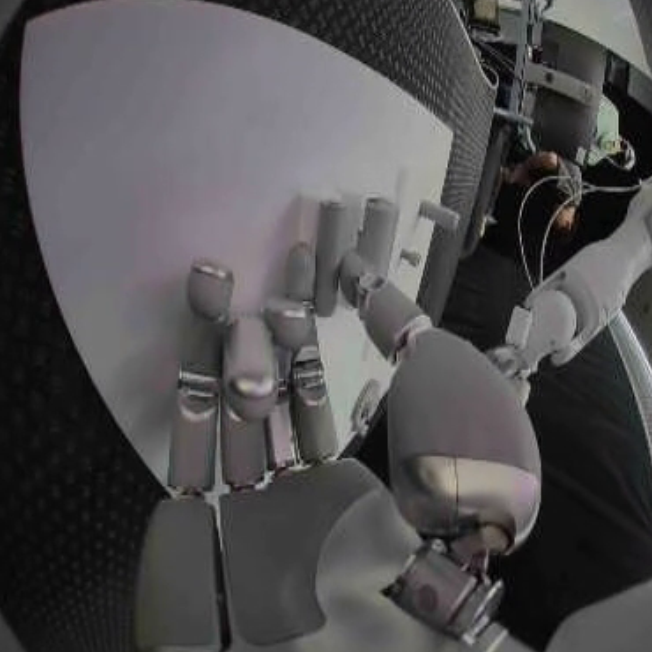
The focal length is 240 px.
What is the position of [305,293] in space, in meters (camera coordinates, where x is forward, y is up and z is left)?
(0.133, 0.015, 0.011)

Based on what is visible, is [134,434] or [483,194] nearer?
[134,434]

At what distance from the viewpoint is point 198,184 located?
78 mm

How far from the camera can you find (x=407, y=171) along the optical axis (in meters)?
0.19

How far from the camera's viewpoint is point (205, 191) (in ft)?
0.27

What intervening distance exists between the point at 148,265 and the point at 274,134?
0.227 feet

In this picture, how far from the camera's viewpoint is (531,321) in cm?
28.6

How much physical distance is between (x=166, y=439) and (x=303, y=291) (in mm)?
102

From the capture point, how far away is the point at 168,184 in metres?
0.07

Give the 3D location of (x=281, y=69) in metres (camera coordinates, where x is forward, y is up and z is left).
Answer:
(0.080, 0.091, 0.021)

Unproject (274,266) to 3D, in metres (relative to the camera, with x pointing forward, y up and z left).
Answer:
(0.123, 0.025, 0.028)

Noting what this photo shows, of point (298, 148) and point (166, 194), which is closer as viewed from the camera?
point (166, 194)

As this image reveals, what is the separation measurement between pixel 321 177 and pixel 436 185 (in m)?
0.22

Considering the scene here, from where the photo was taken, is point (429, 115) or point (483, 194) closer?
point (429, 115)

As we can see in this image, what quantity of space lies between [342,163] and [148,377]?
0.14 m

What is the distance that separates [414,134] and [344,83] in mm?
109

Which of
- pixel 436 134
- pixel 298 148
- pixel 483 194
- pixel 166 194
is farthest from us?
pixel 483 194

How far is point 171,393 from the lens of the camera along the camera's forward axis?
0.329 ft

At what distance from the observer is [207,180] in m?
0.08

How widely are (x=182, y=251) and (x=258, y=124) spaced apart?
2.09 inches

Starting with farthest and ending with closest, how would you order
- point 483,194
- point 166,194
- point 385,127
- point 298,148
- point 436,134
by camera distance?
point 483,194 > point 436,134 > point 385,127 > point 298,148 > point 166,194

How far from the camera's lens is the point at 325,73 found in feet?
0.31

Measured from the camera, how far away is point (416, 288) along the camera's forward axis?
356mm
